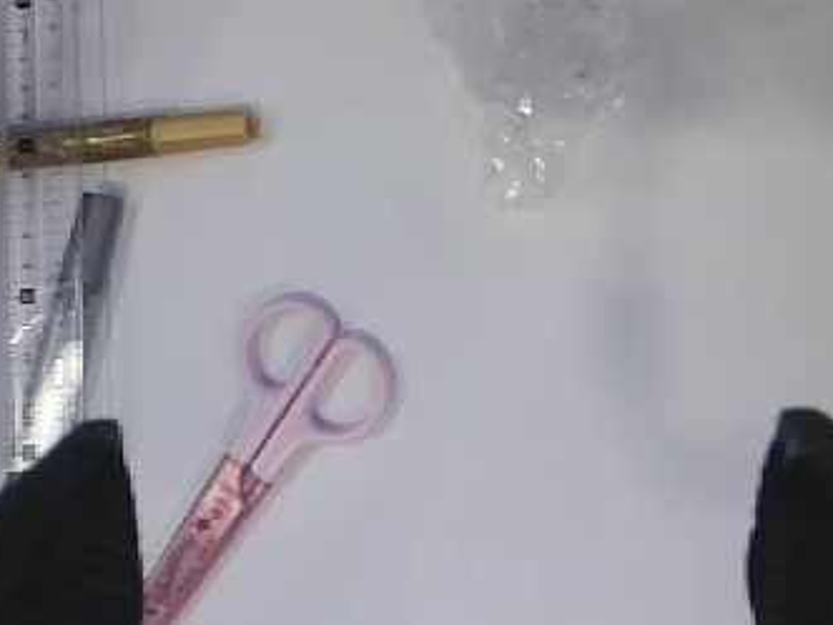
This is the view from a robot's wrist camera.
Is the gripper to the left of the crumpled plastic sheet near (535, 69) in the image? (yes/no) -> yes
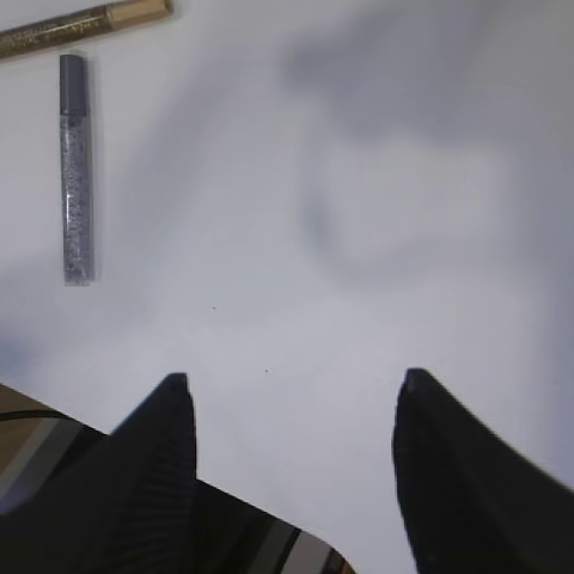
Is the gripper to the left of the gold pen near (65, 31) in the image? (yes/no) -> no
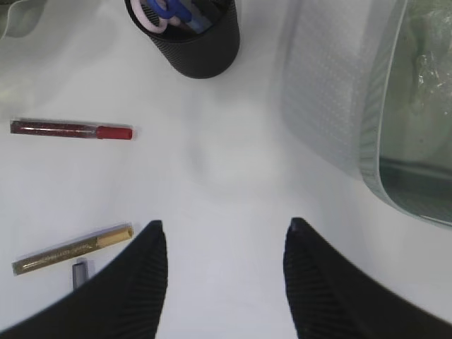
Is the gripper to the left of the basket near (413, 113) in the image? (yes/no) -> yes
